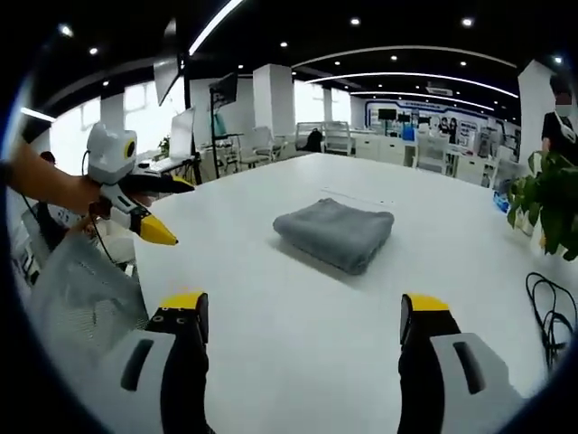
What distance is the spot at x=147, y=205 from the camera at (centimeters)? 25.6
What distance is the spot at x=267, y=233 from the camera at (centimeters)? 40.5
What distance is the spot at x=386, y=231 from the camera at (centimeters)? 33.0
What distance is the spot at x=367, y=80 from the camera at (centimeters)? 538.6
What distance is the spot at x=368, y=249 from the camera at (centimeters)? 27.5
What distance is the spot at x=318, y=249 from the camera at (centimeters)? 31.2
